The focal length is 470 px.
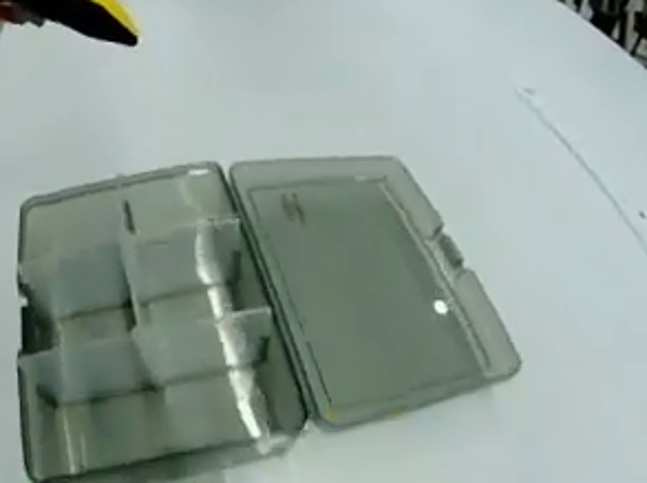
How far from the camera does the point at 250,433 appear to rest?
0.203 m

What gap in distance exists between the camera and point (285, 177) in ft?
0.916

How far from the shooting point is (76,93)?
1.220 feet

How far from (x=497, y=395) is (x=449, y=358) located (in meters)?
0.048

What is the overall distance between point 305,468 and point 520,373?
0.141m

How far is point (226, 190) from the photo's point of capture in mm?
255

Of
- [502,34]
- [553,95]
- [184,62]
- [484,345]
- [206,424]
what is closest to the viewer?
[206,424]

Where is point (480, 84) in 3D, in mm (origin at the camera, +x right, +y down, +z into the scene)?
(179, -180, 488)

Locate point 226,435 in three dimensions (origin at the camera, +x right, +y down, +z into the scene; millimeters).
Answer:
(-44, 90, 200)

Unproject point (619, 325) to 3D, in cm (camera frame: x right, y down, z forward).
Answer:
(22.5, 4.8, 29.8)

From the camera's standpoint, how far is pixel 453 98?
45.1 cm

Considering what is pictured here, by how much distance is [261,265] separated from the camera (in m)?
0.219

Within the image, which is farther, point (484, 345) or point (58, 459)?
point (484, 345)

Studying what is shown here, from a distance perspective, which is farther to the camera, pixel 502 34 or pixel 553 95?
pixel 502 34

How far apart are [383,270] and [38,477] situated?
0.644 ft

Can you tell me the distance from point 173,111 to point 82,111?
0.080 metres

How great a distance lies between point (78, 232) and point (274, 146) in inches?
6.27

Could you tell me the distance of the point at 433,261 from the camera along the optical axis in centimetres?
26.6

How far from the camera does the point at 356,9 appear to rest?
577 millimetres

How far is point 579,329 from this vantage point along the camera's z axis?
28.6 cm

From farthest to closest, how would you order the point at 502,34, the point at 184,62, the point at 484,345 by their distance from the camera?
the point at 502,34
the point at 184,62
the point at 484,345

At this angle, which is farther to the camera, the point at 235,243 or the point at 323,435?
the point at 235,243
